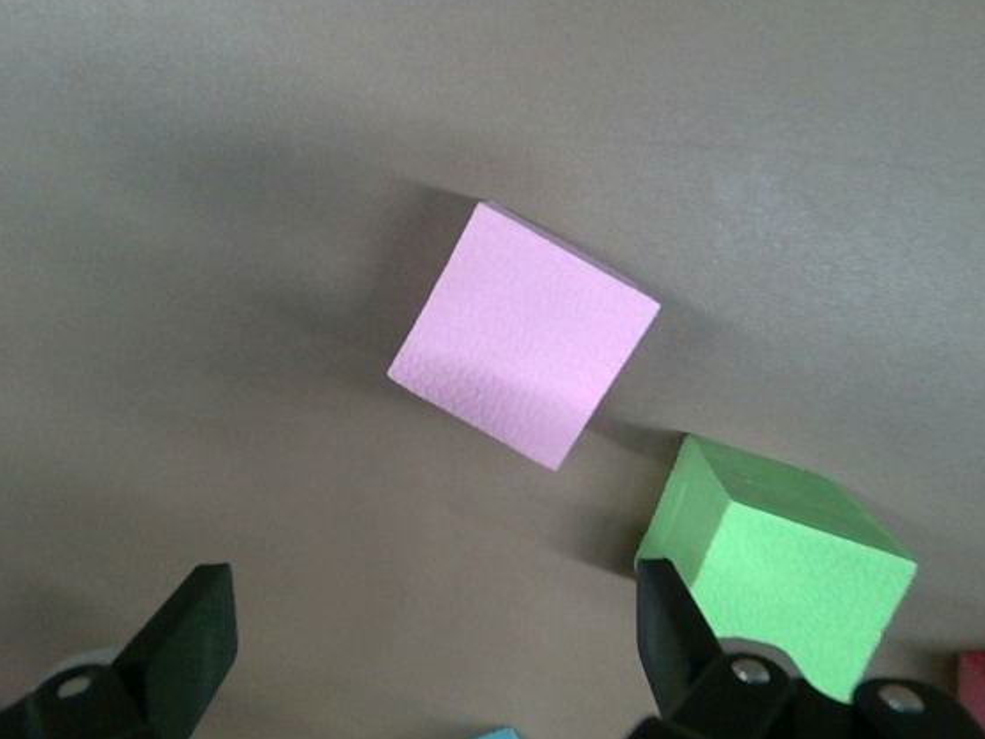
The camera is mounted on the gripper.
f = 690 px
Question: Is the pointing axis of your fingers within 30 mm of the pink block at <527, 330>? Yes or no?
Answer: no

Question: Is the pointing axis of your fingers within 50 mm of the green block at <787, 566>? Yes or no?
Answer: no

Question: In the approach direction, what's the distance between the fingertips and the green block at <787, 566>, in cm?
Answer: The green block at <787, 566> is 4.4 cm ahead.

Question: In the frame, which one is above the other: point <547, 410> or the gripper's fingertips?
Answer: Point <547, 410> appears above the gripper's fingertips in the frame.

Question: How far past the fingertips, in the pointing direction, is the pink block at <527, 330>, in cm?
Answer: Close to 4.3 cm.

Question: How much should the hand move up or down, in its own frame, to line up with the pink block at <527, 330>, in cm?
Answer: The gripper's vertical error to the pink block at <527, 330>, expressed in its own frame, is 5.2 cm up.

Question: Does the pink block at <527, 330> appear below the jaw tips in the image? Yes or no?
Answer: No.

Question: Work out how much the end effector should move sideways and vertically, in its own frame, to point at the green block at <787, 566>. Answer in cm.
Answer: Move 10.6 cm to the right and 2.2 cm down.

